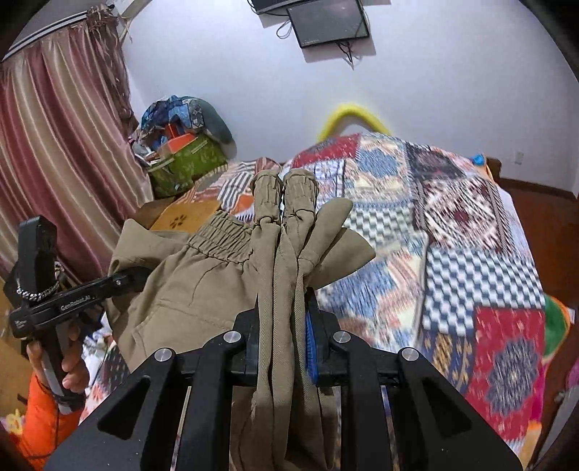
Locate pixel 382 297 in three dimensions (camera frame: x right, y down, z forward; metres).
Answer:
(0.135, 0.078, 0.277)

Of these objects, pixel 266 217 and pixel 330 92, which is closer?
pixel 266 217

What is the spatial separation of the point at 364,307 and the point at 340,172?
36.5 cm

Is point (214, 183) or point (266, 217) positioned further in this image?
point (214, 183)

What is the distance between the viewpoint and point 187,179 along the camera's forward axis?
1396 millimetres

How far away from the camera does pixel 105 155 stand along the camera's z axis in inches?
46.48

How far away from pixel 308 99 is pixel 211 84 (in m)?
0.712

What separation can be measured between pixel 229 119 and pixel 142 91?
0.991 metres

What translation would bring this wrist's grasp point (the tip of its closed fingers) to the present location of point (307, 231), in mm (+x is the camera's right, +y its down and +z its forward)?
(14, -42, 8)

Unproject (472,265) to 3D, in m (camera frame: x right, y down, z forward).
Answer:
(0.297, 0.039, 0.256)

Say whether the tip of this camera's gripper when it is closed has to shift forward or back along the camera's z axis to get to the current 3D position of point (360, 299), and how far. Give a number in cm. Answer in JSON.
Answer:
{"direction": "forward", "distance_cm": 15.7}

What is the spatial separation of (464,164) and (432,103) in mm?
847

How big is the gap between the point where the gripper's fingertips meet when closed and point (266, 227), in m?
0.047

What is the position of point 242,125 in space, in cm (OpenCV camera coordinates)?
(-29.5, -83.1, 145.9)

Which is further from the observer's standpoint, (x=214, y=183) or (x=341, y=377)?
(x=214, y=183)

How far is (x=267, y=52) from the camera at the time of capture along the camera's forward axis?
3.301 ft

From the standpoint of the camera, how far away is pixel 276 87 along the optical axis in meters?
1.178

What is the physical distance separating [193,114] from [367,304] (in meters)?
1.543

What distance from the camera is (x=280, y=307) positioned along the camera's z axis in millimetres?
104

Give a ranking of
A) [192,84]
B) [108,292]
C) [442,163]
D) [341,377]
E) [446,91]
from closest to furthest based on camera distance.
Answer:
[341,377] → [108,292] → [442,163] → [446,91] → [192,84]

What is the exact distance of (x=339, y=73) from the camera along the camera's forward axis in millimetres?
994

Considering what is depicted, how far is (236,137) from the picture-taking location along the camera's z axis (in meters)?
1.550

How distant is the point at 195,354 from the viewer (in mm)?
70

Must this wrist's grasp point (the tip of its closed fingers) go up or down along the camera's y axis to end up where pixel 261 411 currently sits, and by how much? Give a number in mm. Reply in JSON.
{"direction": "down", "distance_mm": 32}

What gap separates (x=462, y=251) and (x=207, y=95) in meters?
1.729

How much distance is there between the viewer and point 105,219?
1203 mm

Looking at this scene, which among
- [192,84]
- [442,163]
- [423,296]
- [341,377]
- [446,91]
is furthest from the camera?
[192,84]
